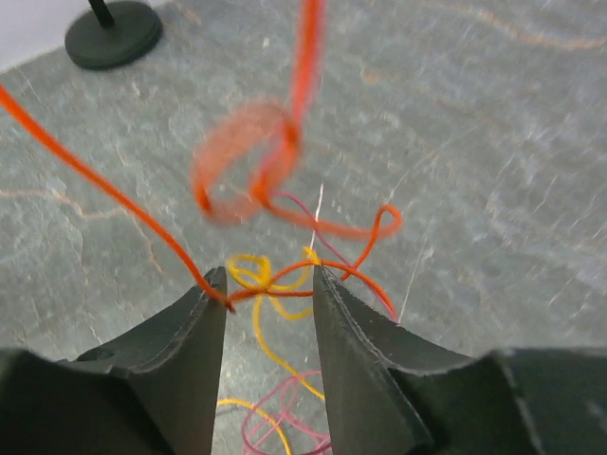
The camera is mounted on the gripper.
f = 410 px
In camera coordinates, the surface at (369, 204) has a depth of thirty-four centimetres.
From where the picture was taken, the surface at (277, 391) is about twenty-seven centimetres away.
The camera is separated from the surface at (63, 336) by thirty centimetres.
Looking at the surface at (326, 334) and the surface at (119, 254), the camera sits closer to the surface at (326, 334).
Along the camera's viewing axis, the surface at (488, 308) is twenty-nine centimetres out.
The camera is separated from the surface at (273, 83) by forty-one centimetres.
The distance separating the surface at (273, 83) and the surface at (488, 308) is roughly twenty-eight centimetres.
